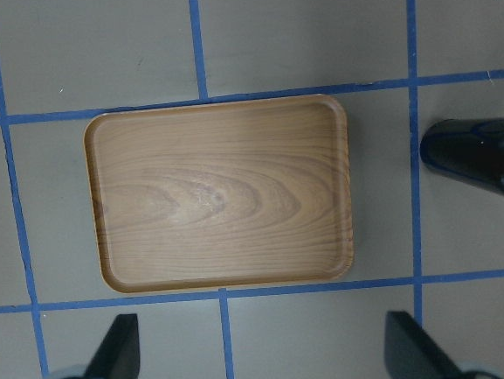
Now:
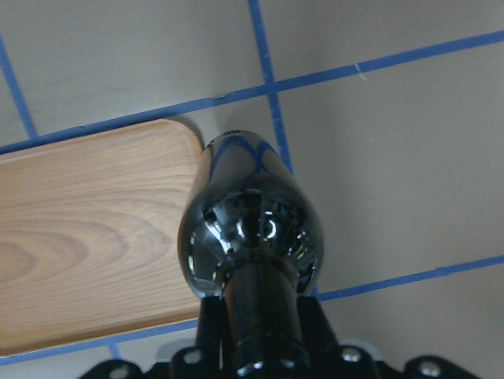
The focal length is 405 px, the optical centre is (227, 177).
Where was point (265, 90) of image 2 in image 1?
[407, 83]
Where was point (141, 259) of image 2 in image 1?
[270, 220]
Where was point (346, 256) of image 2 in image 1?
[454, 244]
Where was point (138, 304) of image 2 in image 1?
[258, 262]
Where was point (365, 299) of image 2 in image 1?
[466, 290]
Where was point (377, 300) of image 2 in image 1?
[477, 292]
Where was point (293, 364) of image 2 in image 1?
moved
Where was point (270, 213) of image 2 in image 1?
out of view
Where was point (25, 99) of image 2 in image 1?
[203, 63]
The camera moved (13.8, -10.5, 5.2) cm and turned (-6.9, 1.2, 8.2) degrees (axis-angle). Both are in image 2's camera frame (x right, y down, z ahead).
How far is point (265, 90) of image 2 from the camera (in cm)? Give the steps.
Match in image 1: (407, 83)
Lens distortion: small
With the camera's turn undone = (407, 83) rotated by (6.9, -1.2, -8.2) degrees = (385, 6)
Shift in x = 385 − 265 = 120 px
Pixels from centre = 385 − 227 = 158 px
Depth = (focal length × move right − pixels from centre × move ahead) / shift = (405 × 13.8 − 158 × 5.2) / 120 = (5589 − 821.6) / 120 = 4767.4 / 120 = 39.7 cm
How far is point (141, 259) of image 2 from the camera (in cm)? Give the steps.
Match in image 1: (270, 220)
Lens distortion: small
With the camera's turn undone = (270, 220) rotated by (6.9, -1.2, -8.2) degrees = (263, 165)
Shift in x = 263 − 141 = 122 px
Pixels from centre = 263 − 227 = 36 px
Depth = (focal length × move right − pixels from centre × move ahead) / shift = (405 × 13.8 − 36 × 5.2) / 122 = (5589 − 187.2) / 122 = 5401.8 / 122 = 44.3 cm
